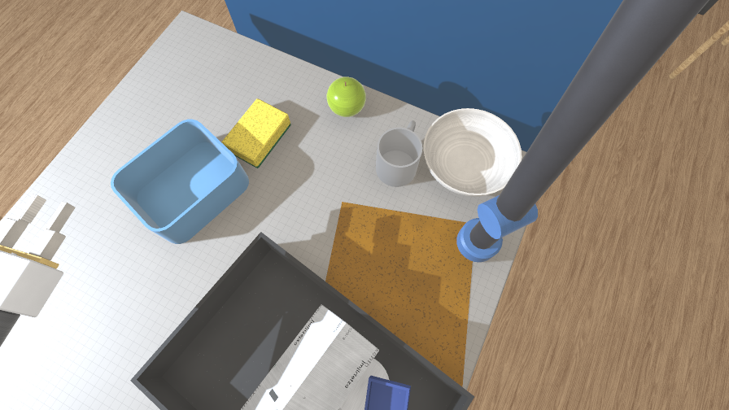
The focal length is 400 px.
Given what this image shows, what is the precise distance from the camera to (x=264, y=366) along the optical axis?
607mm

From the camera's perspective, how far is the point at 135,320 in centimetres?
63.3

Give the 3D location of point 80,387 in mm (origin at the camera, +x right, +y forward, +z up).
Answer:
(-427, 599, -274)

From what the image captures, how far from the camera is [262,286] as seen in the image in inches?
25.58

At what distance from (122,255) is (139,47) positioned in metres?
1.727

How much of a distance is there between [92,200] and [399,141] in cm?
55.4

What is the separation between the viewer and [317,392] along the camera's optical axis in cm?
50.5

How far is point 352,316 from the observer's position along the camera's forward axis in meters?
0.634

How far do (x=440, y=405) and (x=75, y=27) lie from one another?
2451mm

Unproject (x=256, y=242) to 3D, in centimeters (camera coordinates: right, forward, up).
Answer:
(-16.3, 60.2, -5.6)

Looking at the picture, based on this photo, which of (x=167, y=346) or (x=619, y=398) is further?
(x=619, y=398)

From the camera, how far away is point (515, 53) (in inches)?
28.75

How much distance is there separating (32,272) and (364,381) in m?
0.421

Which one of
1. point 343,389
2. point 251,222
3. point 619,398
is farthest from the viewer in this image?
point 619,398

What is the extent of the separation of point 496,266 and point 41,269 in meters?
0.617

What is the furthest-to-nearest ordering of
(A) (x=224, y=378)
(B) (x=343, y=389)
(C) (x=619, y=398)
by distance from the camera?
1. (C) (x=619, y=398)
2. (A) (x=224, y=378)
3. (B) (x=343, y=389)

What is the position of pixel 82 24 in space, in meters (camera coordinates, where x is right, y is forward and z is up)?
(-1.437, 2.032, 0.919)

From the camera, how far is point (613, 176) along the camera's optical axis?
1.746 meters

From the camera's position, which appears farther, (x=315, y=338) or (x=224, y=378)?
(x=224, y=378)

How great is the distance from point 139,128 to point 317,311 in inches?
19.89

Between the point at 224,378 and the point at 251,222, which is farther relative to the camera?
the point at 251,222

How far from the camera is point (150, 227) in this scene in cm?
61.2

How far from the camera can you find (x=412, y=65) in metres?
0.884
